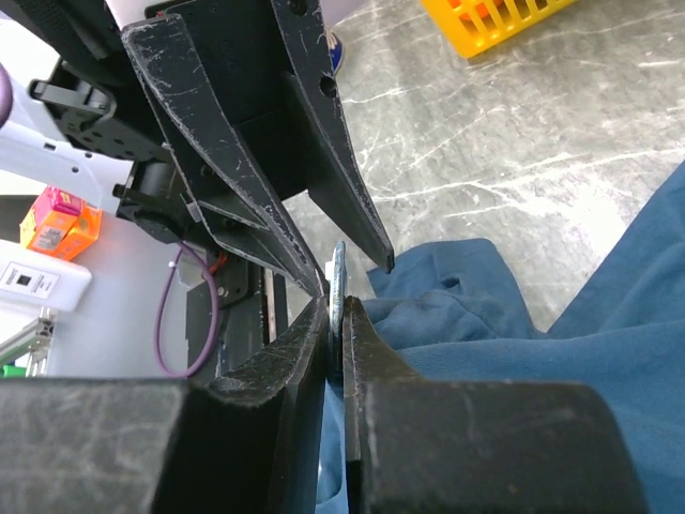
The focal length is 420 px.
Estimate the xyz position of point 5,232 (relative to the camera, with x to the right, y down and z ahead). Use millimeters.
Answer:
(-1124, -72, 1355)

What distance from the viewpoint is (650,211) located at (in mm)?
277

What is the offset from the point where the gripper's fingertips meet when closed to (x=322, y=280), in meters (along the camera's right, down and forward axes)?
(-0.006, -0.008, 0.019)

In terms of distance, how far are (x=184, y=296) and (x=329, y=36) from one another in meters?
0.38

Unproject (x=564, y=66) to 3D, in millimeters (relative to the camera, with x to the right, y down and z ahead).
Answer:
(182, -160, 355)

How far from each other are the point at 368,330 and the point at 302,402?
0.04 metres

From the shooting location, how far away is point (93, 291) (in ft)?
2.31

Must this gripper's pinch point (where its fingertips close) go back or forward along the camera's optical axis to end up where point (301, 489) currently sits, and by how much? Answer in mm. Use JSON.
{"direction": "back", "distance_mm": 74}

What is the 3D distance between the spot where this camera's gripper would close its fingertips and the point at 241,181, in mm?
62

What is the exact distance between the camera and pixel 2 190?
1.33 m

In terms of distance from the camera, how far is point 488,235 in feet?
1.12

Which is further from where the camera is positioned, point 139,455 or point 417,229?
point 417,229

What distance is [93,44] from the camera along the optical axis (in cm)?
21.2

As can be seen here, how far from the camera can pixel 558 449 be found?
0.03 meters

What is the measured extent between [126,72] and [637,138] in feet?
1.14

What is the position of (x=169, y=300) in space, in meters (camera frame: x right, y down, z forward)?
(-0.243, 0.061, 0.563)

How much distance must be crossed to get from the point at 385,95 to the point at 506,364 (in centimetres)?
32.8

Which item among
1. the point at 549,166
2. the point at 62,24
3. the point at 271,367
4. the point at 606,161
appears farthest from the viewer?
the point at 549,166

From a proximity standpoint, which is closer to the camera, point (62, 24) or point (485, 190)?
point (62, 24)

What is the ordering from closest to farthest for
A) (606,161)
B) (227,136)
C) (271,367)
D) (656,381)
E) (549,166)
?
(271,367) < (227,136) < (656,381) < (606,161) < (549,166)

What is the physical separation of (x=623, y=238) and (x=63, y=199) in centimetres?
81.4

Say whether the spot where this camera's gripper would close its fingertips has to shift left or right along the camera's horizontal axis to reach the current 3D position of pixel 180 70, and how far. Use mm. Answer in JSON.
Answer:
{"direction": "left", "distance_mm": 57}

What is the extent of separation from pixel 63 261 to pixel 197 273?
33.3 cm

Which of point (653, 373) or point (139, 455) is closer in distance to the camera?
point (139, 455)

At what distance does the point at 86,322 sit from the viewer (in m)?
0.68

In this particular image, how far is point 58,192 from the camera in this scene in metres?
0.71

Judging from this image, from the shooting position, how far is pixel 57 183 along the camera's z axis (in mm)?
392
